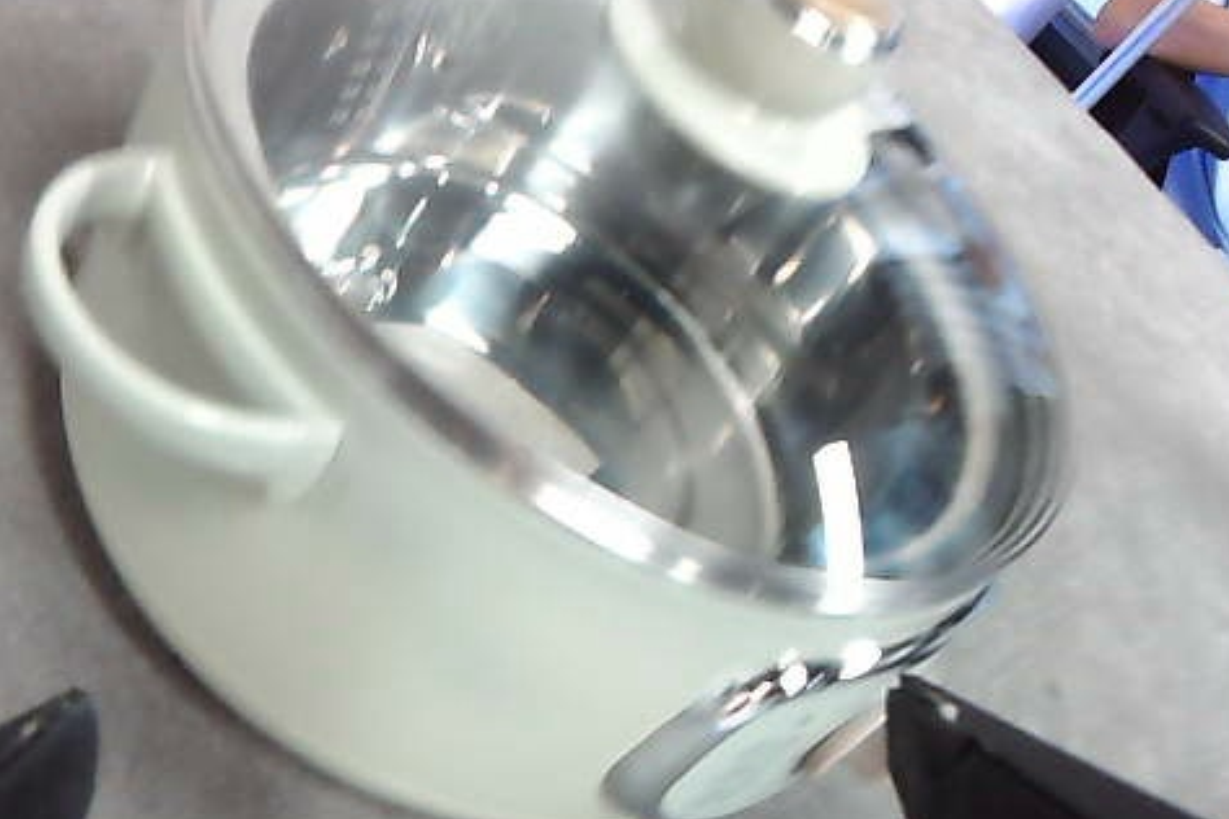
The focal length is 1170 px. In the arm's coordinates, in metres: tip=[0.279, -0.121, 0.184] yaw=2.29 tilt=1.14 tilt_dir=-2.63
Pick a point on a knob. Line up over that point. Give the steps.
Knob: pixel (766, 3)
Where the gripper would land: below the picture
Offset right in the picture ≈ 0.049 m
Offset up in the picture ≈ 0.163 m
Picture right, in the arm's axes = (cos(yaw), sin(yaw)) = (cos(2.29), sin(2.29)) = (-0.659, 0.752)
Picture up, in the arm's axes = (-sin(yaw), cos(yaw)) = (-0.752, -0.659)
Move = offset right * picture right + offset up * picture up = 0.049 * (-0.659, 0.752) + 0.163 * (-0.752, -0.659) = (-0.155, -0.071) m
Target = tip + move = (0.279, -0.121) + (-0.155, -0.071) = (0.124, -0.192) m
Distance to move = sqrt((-0.155)^2 + (-0.071)^2) = 0.170 m
Already lined up (within 0.02 m)? 0.170 >= 0.02, so no
